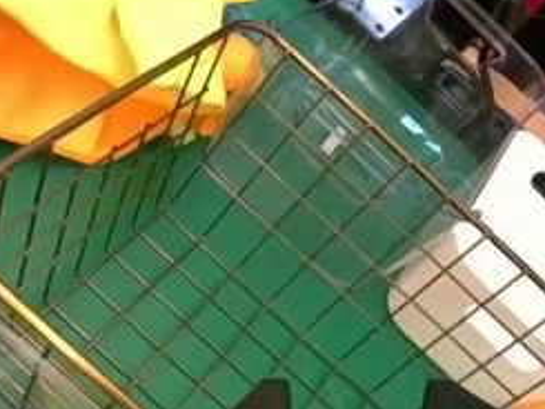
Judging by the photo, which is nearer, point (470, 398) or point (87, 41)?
point (470, 398)

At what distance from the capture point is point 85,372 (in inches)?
8.83

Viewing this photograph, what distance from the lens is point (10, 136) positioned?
400 millimetres

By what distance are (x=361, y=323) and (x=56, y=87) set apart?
0.24 m

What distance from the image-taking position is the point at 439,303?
455mm

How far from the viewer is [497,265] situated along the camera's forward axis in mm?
435

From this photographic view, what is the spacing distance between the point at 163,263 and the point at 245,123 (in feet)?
0.48

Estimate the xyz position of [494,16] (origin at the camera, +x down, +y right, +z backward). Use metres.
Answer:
(-0.153, 0.183, -0.615)

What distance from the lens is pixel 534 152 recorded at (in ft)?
1.90

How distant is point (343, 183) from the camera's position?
543 mm

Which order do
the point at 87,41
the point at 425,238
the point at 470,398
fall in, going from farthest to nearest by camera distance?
the point at 425,238, the point at 87,41, the point at 470,398

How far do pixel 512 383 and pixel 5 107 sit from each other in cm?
34.6

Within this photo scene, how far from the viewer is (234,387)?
392 millimetres

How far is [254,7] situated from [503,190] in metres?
0.26

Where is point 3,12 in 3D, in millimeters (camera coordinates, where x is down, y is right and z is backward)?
(-99, -140, -386)

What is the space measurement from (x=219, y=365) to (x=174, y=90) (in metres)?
0.15

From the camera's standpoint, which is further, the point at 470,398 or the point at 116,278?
the point at 116,278

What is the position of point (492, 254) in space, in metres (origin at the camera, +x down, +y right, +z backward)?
(0.031, 0.134, -0.438)

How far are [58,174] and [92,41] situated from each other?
0.255ft

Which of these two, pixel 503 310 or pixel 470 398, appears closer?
pixel 470 398

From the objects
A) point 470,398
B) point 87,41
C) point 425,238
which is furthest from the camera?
point 425,238

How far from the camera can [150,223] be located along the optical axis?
16.96 inches

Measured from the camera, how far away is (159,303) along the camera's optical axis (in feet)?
1.31
